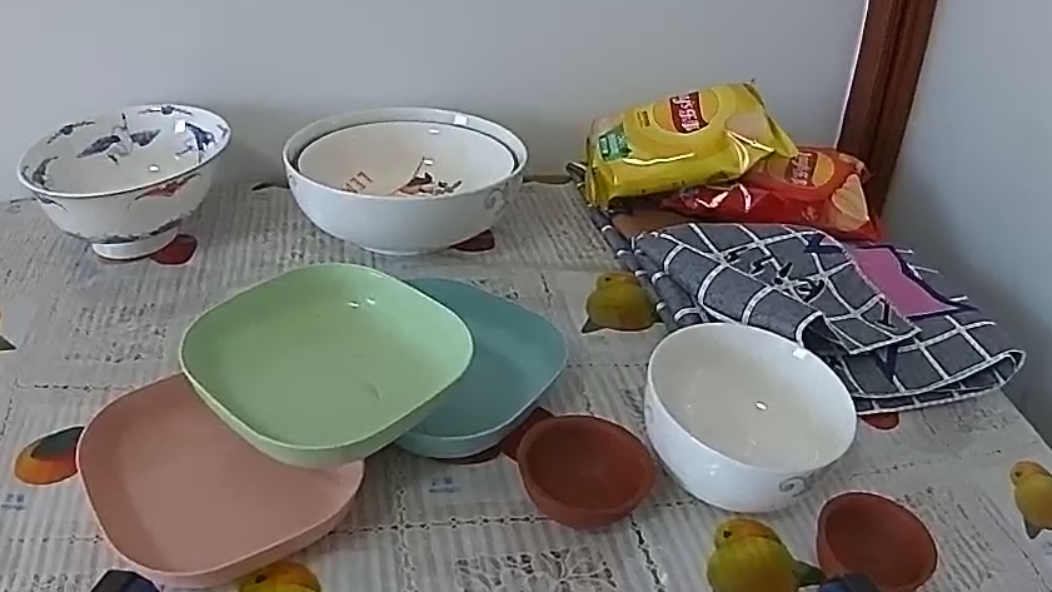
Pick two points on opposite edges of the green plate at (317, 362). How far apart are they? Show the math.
Actual size ≈ 14.1 cm
Edge pixels: (218, 416), (442, 304)
Size in the image = √((442 − 218)² + (416 − 304)²) = 250 px
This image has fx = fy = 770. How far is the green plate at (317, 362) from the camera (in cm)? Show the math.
Depth = focal length × actual size / size in the image = 770 × 14.1 / 250 = 43.4 cm
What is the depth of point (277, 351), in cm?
44.0
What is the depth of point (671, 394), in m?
0.431
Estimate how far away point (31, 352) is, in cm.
47.1
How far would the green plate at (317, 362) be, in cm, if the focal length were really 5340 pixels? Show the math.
Depth = focal length × actual size / size in the image = 5340 × 14.1 / 250 = 301.2 cm
